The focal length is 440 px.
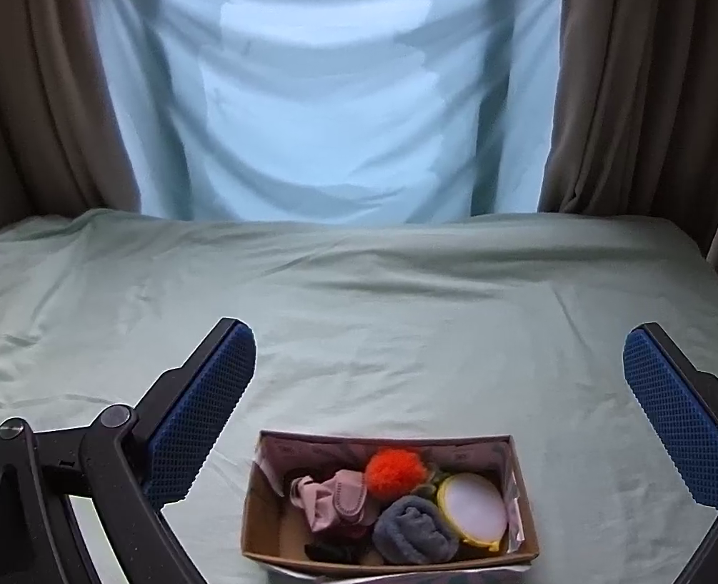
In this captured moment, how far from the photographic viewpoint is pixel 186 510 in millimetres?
515

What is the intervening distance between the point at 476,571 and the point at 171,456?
0.416 meters

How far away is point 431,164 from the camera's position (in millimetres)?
1076

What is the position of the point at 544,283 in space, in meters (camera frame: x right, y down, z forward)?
(0.352, -0.009, 0.788)

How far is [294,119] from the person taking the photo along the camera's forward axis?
3.329ft

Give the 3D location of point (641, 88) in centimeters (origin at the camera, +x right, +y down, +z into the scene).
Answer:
(57.5, -40.2, 69.1)

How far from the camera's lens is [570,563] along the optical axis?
424mm

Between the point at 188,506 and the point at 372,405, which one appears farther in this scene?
the point at 372,405

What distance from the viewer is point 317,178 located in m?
1.129

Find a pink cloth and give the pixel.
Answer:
[338, 501]

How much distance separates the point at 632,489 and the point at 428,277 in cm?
51.3

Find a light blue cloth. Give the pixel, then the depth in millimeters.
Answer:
(326, 83), 943 millimeters

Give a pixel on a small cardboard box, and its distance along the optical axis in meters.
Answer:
[270,540], 0.467 meters

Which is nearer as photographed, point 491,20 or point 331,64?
point 491,20

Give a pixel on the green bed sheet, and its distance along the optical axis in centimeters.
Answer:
[441, 304], 77.5 centimeters

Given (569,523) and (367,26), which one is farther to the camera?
(367,26)

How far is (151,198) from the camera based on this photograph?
1.165m

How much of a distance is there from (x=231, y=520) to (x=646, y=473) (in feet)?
1.838

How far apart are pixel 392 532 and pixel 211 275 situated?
616 mm

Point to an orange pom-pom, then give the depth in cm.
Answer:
(394, 468), 47.1 cm

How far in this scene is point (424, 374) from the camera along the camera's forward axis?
674 mm

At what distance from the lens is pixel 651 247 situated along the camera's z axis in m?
0.791

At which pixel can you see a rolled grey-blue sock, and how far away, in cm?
[414, 530], 41.1 cm
